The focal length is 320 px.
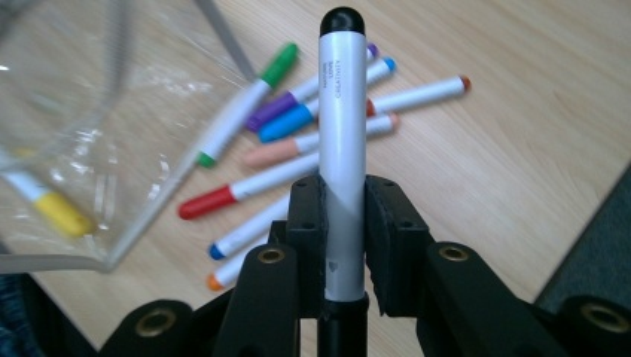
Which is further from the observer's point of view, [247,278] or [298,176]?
[298,176]

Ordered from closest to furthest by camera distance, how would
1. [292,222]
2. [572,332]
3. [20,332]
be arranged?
[572,332] < [292,222] < [20,332]

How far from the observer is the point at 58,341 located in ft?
0.826

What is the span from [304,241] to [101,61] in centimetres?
33.1

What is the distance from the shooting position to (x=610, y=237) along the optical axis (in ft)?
2.831

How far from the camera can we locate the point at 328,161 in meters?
0.104

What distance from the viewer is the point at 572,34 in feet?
0.982

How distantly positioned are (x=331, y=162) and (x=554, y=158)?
0.849ft

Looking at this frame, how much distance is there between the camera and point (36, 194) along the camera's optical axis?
0.864ft

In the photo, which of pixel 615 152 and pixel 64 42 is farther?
pixel 64 42

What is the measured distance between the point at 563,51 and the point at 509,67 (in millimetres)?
54

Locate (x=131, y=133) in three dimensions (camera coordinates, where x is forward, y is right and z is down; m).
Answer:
(0.287, -0.163, -0.040)

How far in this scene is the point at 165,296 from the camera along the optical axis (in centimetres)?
25.2

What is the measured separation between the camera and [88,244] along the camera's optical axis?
0.263 meters

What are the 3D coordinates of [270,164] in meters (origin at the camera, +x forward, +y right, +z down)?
(0.269, -0.037, -0.012)

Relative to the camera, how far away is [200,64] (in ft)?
0.991

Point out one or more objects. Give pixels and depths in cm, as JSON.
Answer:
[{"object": "black-capped marker", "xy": [343, 149], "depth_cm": 10.1}]

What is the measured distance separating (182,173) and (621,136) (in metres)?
0.373
